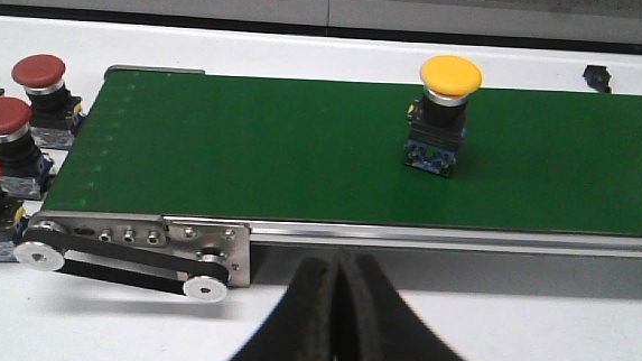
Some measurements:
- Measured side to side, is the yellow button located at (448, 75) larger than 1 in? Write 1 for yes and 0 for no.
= 1
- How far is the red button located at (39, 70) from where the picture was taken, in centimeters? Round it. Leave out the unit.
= 42
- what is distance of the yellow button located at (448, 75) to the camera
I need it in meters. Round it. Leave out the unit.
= 0.33
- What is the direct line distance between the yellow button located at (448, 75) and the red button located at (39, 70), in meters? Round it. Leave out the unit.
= 0.31
